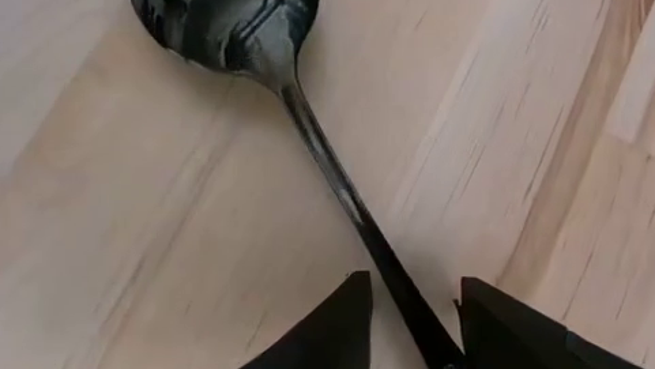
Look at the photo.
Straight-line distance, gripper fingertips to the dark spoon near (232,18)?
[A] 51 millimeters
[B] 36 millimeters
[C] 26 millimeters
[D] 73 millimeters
D
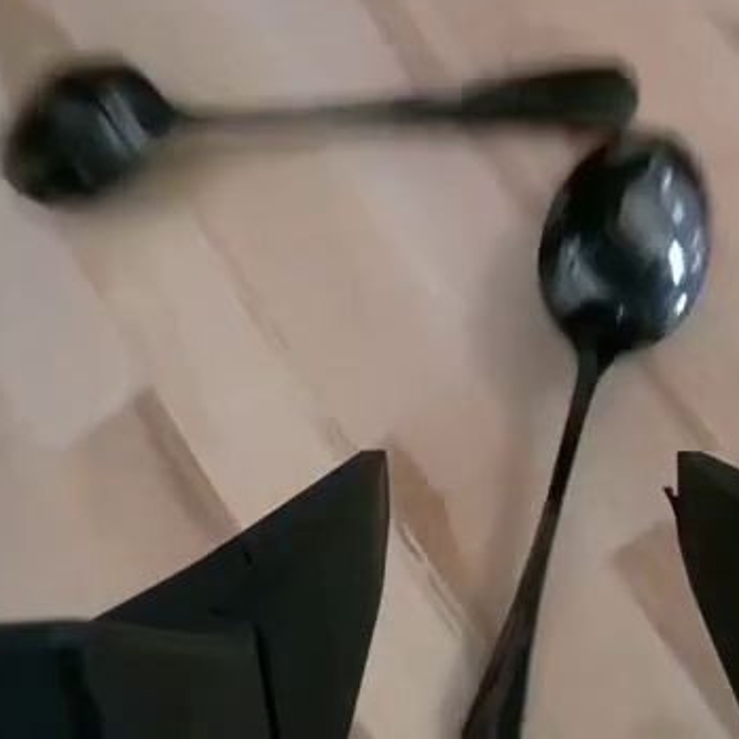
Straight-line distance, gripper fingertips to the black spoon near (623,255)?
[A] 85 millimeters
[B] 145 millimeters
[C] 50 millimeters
A
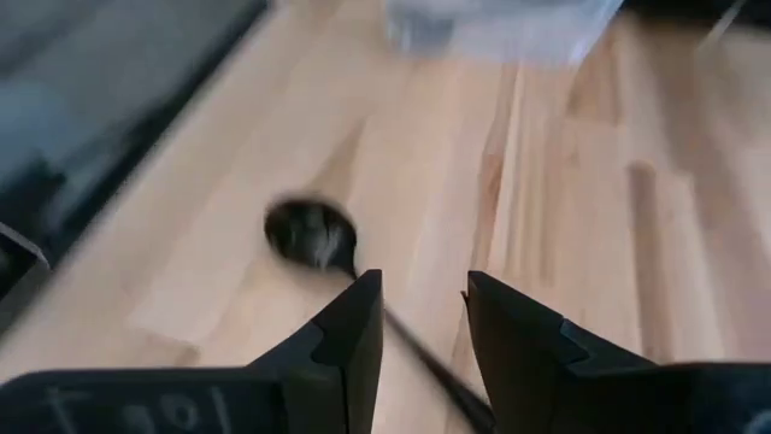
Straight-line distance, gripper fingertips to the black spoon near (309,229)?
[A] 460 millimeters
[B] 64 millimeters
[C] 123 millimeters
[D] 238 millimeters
C
